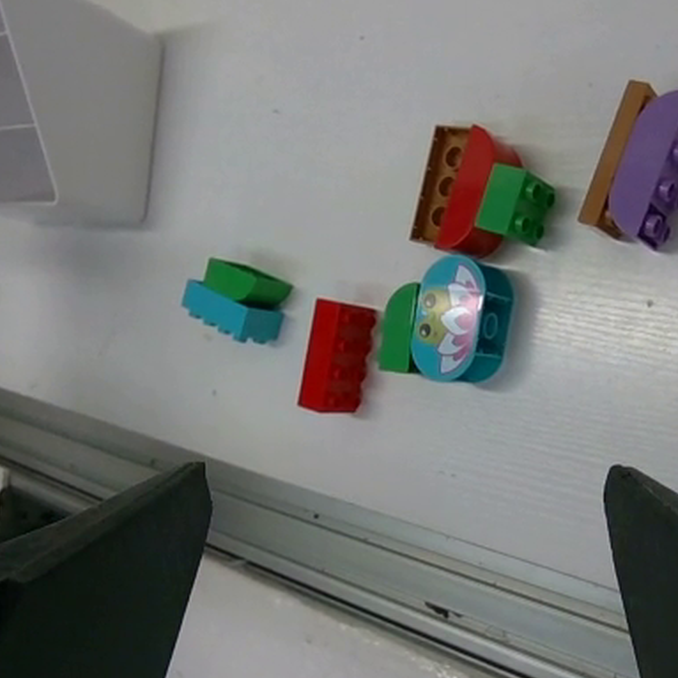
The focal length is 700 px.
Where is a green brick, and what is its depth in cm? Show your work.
Position in the image: (516, 206)
Edges: (508, 233), (527, 173)
Size in pixels = √((527 - 508)² + (233 - 173)²) = 63 px
Actual size ≈ 2.9 cm
Depth = focal length × actual size / size in pixels = 700 × 2.9 / 63 = 32.2 cm
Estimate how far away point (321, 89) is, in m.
0.435
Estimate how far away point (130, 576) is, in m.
0.112
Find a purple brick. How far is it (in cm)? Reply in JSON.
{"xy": [657, 158], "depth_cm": 28.6}
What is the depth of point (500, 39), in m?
0.365
